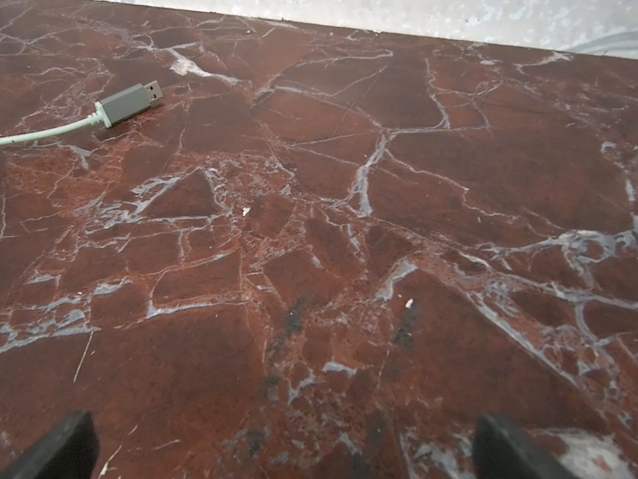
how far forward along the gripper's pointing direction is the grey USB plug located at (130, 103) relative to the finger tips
22.5 cm from the fingertips.

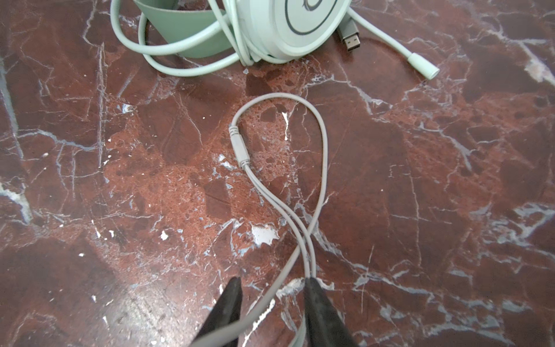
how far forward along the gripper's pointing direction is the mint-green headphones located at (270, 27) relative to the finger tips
11.2 cm from the fingertips.

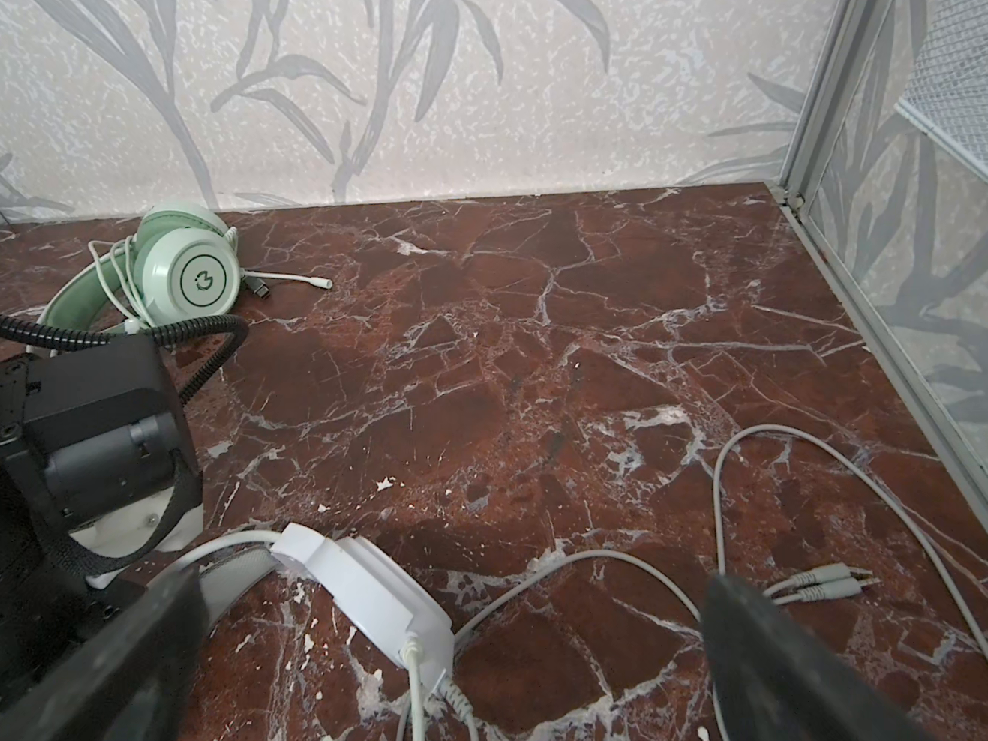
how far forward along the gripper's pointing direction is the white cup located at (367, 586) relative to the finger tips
11.9 cm from the fingertips.

